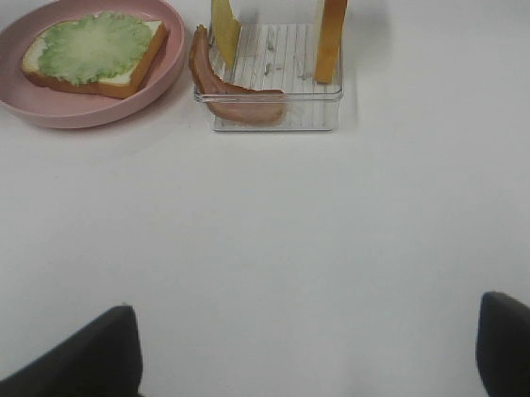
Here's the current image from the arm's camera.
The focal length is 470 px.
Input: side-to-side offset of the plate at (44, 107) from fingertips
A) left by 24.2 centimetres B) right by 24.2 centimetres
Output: A
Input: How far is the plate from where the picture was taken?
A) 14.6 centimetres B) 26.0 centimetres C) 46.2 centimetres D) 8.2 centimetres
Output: C
